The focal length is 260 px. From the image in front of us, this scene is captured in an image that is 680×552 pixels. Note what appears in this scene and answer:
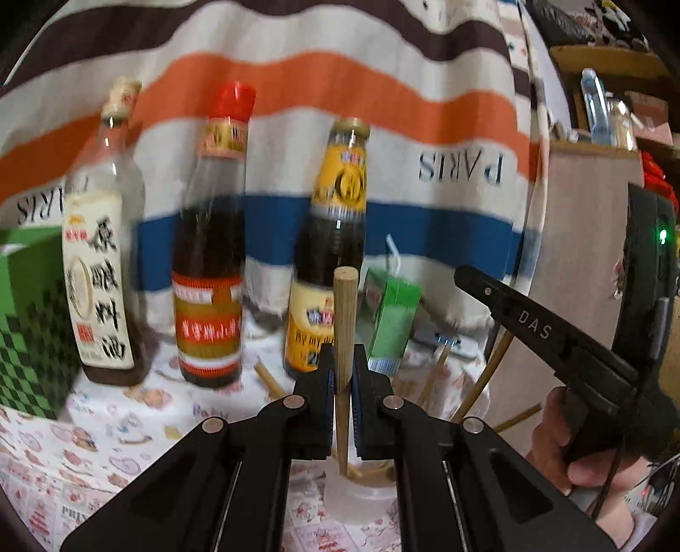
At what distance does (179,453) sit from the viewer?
0.049 metres

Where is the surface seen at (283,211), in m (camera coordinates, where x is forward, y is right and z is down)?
(0.216, -0.048, -0.062)

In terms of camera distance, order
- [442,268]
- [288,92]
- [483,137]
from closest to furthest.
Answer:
[288,92]
[483,137]
[442,268]

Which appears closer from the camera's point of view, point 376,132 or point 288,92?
point 288,92

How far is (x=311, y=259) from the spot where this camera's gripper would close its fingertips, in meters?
0.102

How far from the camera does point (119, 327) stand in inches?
5.89

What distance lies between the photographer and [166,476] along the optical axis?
1.65 inches

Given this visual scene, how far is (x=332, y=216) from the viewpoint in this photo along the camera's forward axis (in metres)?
0.204

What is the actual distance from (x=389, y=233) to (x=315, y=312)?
5.38 inches

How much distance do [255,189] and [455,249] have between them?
21.1cm

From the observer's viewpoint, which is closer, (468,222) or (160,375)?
(160,375)

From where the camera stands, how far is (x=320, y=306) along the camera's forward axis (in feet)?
0.711

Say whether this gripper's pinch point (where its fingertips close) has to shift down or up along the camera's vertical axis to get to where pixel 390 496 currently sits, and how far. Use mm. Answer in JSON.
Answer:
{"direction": "down", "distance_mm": 153}

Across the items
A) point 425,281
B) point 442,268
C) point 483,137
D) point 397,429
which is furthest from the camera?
point 425,281

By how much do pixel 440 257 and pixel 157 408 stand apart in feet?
1.066

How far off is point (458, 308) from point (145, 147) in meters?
0.330

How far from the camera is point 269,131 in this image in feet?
0.663

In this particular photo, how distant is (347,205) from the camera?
203mm

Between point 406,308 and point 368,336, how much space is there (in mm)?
51

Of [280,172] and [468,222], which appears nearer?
[280,172]

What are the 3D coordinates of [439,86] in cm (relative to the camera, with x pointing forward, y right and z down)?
(24.2, 12.7, -24.9)

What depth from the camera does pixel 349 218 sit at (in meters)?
0.207

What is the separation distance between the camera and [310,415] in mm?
75

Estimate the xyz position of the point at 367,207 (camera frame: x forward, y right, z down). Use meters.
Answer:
(0.266, 0.031, -0.081)

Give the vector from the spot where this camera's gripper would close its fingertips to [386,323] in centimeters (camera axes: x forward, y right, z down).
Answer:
(12.7, 4.9, 0.5)

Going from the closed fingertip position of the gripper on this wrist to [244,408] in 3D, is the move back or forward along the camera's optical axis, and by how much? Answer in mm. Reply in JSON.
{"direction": "forward", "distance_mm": 62}

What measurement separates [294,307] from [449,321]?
163 millimetres
